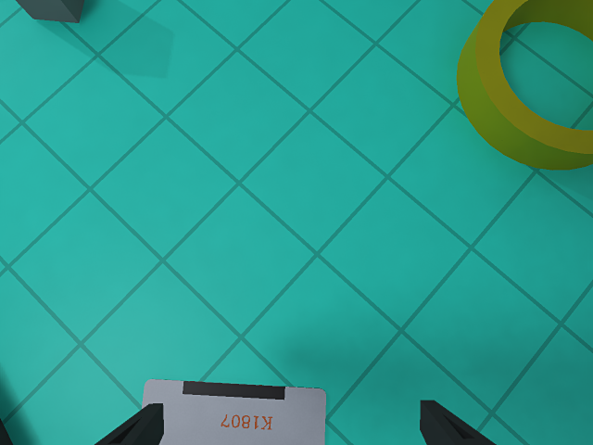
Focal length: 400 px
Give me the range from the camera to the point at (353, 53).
22 cm
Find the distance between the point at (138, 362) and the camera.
19 cm
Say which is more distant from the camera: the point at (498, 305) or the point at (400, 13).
The point at (400, 13)
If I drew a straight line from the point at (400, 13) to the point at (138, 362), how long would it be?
23 cm
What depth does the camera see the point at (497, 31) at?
20 cm
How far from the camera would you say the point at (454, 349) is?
19 cm
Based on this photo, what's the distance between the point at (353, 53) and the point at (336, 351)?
16 cm
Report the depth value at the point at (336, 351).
19 cm
